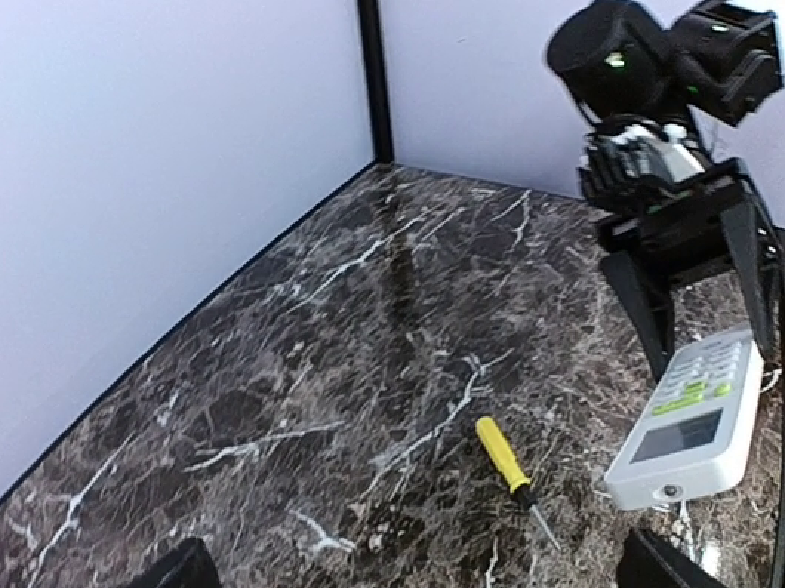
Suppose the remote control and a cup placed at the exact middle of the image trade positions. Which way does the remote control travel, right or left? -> left
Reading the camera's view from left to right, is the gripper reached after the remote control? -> no
